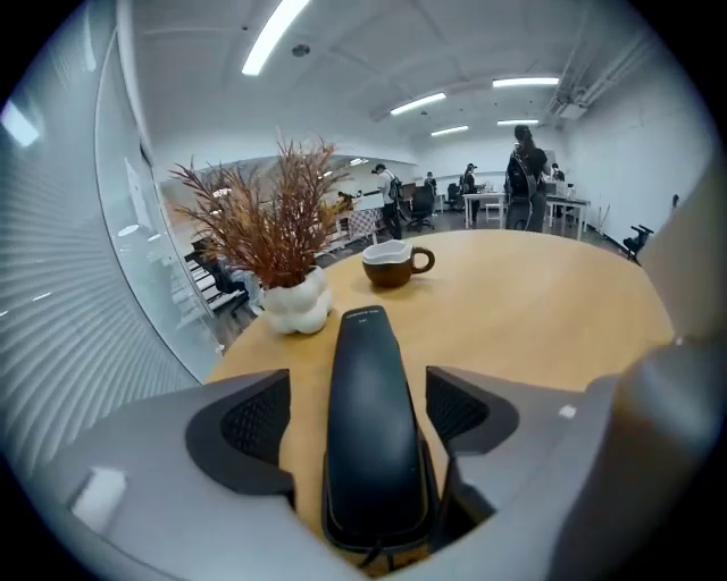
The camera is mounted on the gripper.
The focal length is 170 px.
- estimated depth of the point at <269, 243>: 17.1 cm
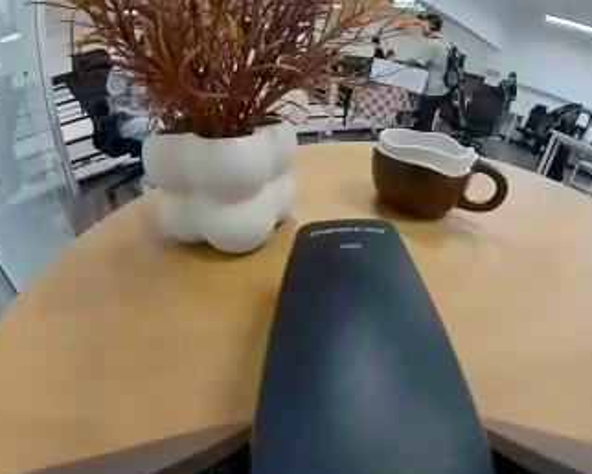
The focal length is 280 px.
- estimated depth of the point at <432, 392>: 6.5 cm
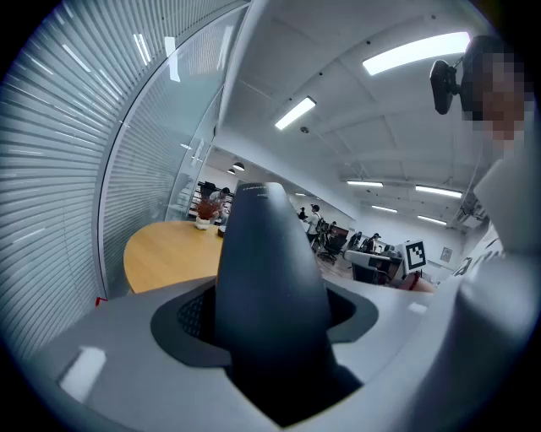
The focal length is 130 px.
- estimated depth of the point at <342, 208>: 550.9 cm
